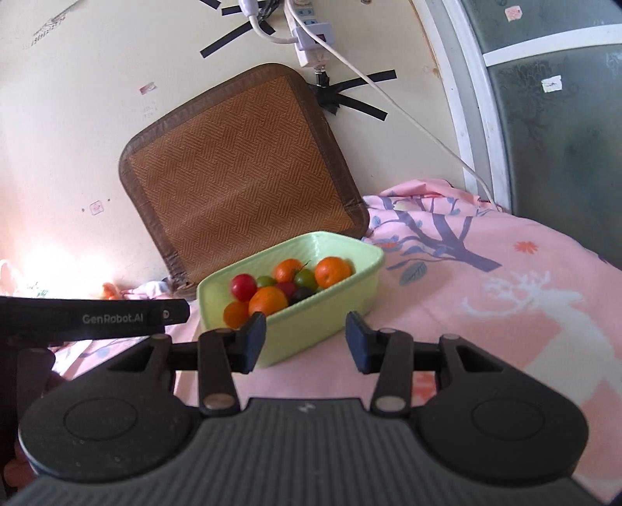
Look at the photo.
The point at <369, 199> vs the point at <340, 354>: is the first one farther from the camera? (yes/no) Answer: yes
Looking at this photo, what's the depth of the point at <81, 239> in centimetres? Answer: 49.7 cm
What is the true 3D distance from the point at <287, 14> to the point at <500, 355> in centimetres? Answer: 54.7 cm
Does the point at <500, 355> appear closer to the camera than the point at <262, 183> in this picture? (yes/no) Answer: yes
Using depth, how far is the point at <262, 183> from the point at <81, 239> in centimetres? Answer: 42.6 cm
